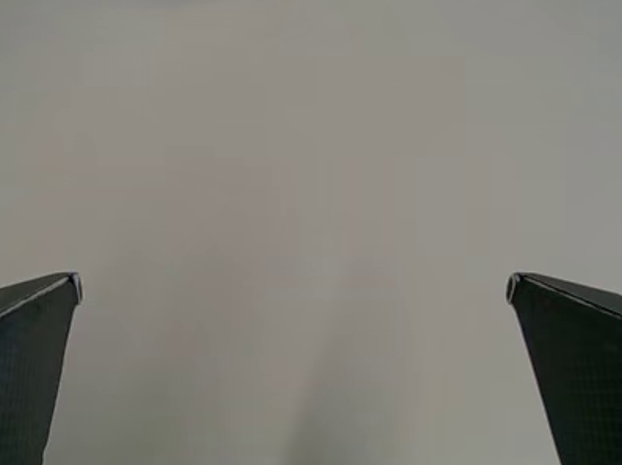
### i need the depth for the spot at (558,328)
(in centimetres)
9.1

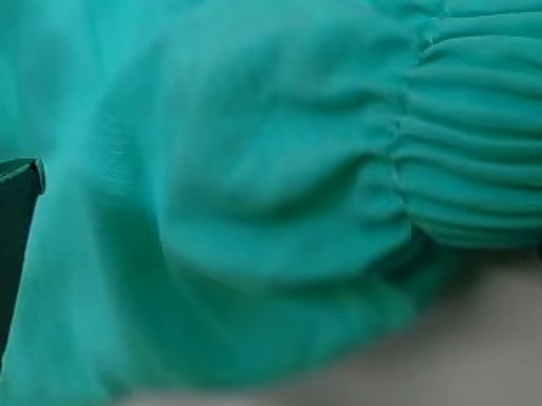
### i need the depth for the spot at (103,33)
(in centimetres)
16.8

